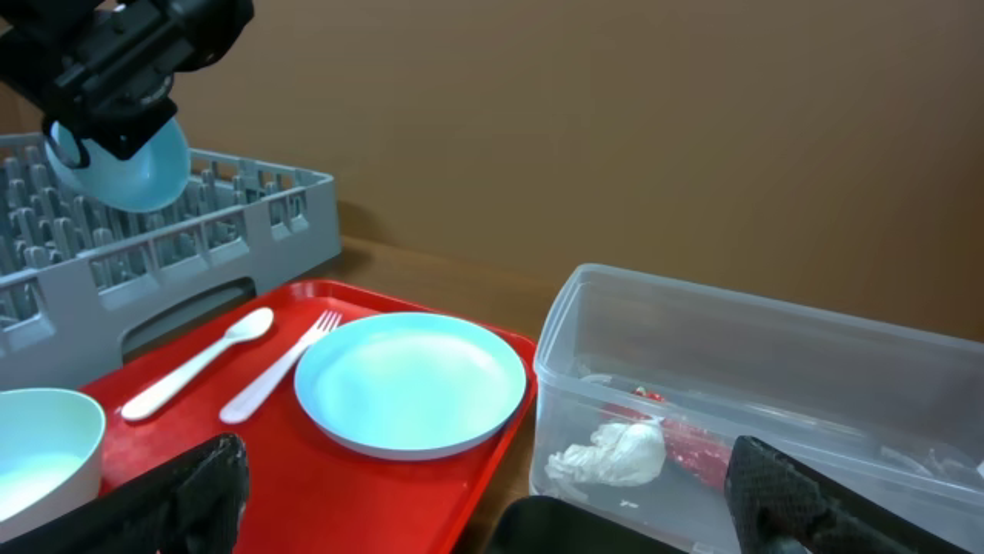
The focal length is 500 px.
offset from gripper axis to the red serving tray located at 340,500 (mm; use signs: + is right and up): -92, -184
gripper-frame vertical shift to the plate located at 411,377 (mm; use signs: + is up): -184
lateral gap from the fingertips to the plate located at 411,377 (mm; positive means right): -66
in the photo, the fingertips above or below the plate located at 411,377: below
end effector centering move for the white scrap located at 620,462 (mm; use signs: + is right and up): 74, -141
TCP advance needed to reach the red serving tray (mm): 150
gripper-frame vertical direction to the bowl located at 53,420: down
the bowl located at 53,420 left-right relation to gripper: left
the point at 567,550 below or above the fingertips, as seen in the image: below
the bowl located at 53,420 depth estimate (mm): 303
